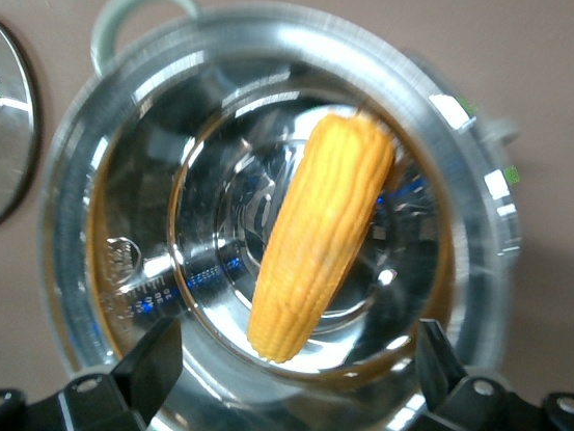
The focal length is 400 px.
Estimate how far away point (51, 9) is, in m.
0.376
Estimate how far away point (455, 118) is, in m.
0.159
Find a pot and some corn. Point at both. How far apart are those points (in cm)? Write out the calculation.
Pot: at (484, 234), depth ≈ 15.9 cm
Corn: at (322, 230), depth ≈ 20.1 cm
Offset across the image ≈ 6.5 cm
Depth offset = 20.1 - 15.9 = 4.2 cm
Distance = √(offset across the image² + depth offset²) = √(6.5² + 4.2²) = 7.7 cm
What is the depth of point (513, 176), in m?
0.274
